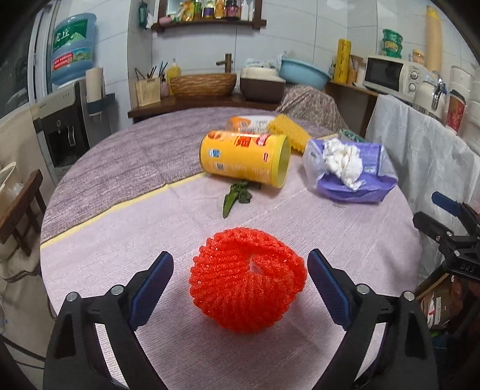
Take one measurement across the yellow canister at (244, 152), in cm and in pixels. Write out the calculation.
True size ≈ 5.8 cm
Edges: (239, 178), (249, 134)
Apparent size = √((249 − 239)² + (178 − 134)²) = 45 px
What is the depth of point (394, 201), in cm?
26.4
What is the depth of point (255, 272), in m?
0.122
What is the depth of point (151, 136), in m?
0.403
